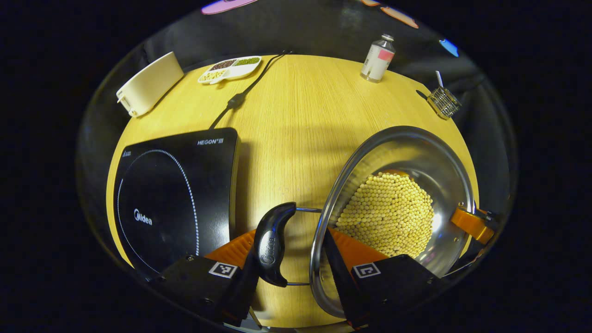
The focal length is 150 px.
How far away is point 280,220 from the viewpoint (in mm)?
112

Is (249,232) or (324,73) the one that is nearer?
(249,232)

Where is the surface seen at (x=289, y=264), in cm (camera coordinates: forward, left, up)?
(13.8, 0.8, -12.8)

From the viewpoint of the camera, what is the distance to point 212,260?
67 mm

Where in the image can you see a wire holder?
[443,101]

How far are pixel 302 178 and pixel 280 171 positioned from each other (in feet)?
0.097

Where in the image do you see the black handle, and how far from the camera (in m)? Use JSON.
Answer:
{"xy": [273, 245], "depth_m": 0.098}

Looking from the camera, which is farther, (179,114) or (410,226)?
(179,114)

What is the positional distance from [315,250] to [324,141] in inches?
6.15

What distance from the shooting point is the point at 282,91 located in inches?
9.60

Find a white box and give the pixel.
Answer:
[150, 83]

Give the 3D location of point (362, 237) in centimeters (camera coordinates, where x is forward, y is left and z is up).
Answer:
(15.0, -8.1, -9.7)

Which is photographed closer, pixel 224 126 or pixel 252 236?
pixel 252 236

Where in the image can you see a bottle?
(378, 58)

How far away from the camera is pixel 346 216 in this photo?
163 mm

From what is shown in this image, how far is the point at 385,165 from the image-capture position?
17.5 cm

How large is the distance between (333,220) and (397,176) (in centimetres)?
12.2

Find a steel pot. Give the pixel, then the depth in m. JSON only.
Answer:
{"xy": [416, 148], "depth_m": 0.145}

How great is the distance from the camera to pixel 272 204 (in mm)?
165

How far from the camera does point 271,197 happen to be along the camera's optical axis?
168mm

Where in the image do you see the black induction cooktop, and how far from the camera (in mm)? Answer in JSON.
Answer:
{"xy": [175, 199], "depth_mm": 114}

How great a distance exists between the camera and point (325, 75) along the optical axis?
0.279 m

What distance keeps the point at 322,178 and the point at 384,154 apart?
85 mm
